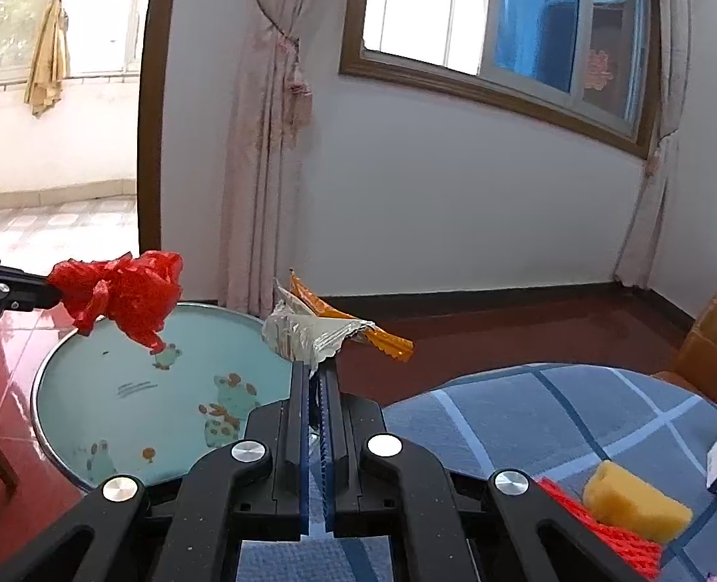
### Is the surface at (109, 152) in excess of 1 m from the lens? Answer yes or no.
yes

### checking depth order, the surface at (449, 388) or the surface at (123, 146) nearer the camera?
the surface at (449, 388)

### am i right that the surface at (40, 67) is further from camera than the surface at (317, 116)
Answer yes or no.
yes

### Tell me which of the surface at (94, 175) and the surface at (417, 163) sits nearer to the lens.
the surface at (417, 163)

